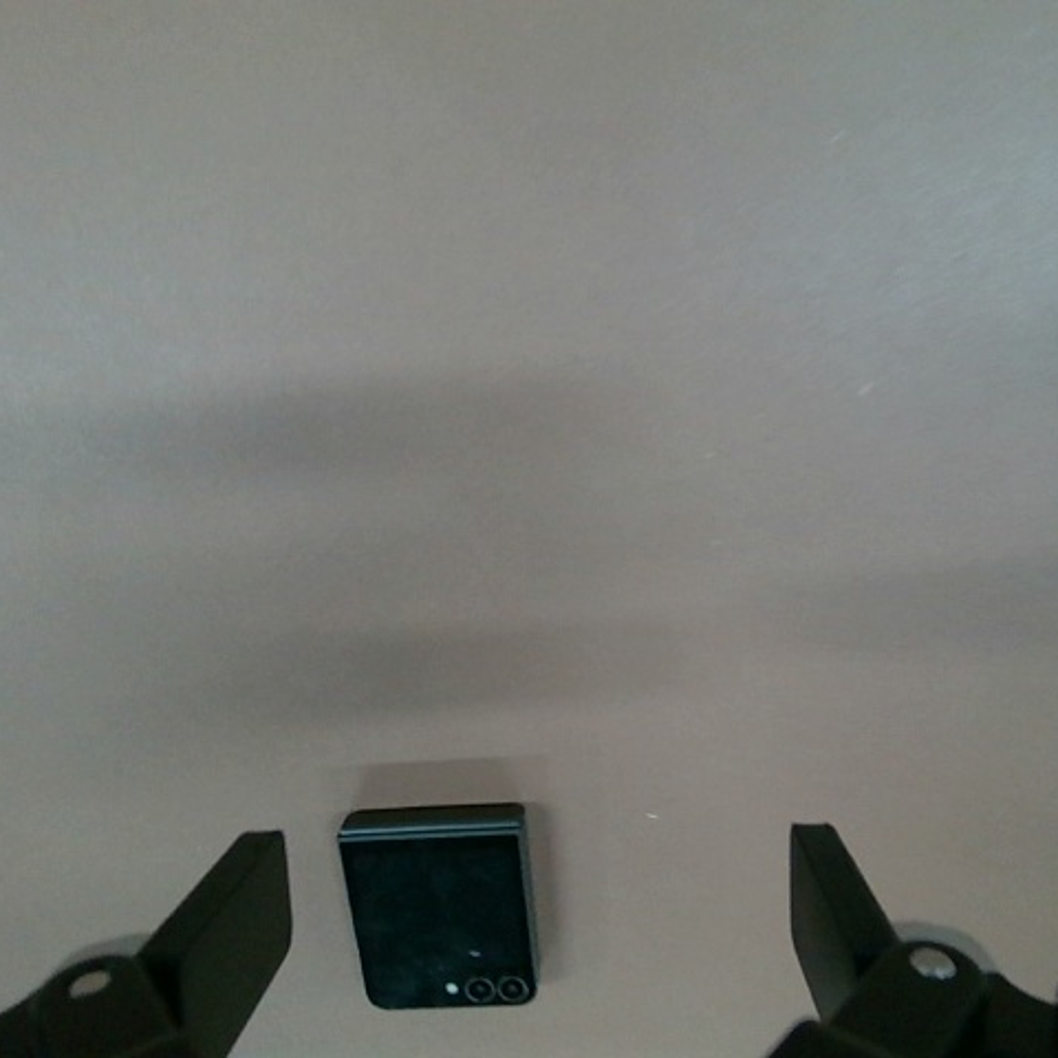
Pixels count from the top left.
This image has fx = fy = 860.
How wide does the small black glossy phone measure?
~6.9 cm
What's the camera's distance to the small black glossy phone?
~32.4 cm
